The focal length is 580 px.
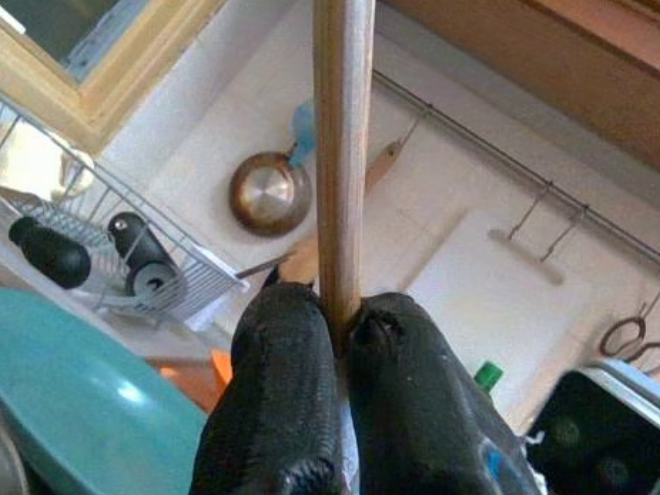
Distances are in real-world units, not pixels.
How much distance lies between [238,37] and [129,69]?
0.714ft

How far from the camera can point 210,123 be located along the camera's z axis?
40.00 inches

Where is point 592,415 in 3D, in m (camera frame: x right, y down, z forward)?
(0.085, 0.055, 0.192)

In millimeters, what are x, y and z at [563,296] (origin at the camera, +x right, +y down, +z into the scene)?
(352, 75, 897)

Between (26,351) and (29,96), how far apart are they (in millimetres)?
460

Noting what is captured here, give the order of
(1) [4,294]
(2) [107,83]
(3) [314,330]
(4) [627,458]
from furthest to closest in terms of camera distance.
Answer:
(2) [107,83] → (1) [4,294] → (4) [627,458] → (3) [314,330]

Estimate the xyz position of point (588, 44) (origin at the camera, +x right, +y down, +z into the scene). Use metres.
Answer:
(0.331, -0.260, 0.773)

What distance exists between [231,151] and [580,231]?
581 mm

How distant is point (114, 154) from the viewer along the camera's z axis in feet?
2.894

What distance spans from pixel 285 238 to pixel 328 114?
0.895 m

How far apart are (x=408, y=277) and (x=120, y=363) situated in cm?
57.8

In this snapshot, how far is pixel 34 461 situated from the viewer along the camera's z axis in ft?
0.733

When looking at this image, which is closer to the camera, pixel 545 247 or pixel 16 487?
pixel 16 487

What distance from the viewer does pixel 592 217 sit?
35.95 inches

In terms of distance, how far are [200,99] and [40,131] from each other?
42.1 cm

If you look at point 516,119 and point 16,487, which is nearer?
point 16,487

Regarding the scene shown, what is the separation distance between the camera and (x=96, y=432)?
13.25 inches

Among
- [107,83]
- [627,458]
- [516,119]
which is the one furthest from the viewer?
[516,119]

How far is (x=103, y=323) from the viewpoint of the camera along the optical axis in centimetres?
50.0

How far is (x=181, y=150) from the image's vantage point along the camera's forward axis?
3.320 feet

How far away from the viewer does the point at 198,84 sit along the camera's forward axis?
0.951 metres

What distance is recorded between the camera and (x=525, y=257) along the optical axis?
910 millimetres

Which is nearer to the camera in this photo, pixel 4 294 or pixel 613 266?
pixel 4 294
